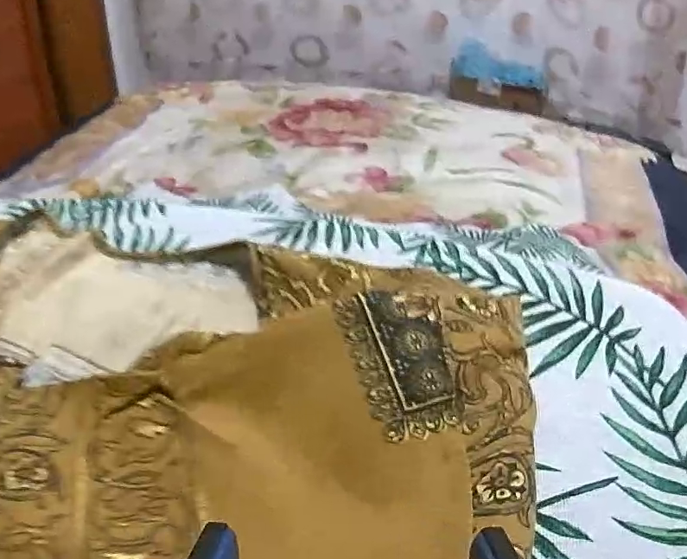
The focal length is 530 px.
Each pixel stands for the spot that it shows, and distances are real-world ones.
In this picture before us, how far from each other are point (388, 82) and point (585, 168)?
3.637 feet

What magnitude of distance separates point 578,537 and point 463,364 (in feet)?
0.226

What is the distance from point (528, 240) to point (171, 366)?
56.4 cm

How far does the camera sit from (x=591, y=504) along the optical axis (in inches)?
5.80

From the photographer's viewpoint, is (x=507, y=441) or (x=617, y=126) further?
(x=617, y=126)

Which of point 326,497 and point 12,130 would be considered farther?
point 12,130

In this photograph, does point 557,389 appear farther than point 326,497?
Yes

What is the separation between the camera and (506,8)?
1.687 m

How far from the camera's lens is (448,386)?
0.168 meters

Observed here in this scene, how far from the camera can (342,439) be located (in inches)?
6.32

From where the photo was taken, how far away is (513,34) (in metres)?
1.726

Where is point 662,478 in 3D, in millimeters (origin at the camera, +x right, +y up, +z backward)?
(112, -64, -153)

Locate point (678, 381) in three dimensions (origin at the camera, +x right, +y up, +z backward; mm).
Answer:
(140, -36, -189)

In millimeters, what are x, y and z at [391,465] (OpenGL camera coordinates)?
(14, -56, -154)

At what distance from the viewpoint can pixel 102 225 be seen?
0.295m

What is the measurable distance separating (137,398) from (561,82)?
196.6 cm

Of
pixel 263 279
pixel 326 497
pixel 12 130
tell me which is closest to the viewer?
pixel 326 497

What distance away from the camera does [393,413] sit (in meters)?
0.163

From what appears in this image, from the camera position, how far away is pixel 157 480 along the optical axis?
0.500 ft

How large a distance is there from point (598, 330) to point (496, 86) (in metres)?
1.669

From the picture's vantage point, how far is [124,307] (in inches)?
8.44

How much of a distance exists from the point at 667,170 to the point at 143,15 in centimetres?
202.2

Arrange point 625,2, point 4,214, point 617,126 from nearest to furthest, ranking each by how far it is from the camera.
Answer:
point 4,214 < point 625,2 < point 617,126
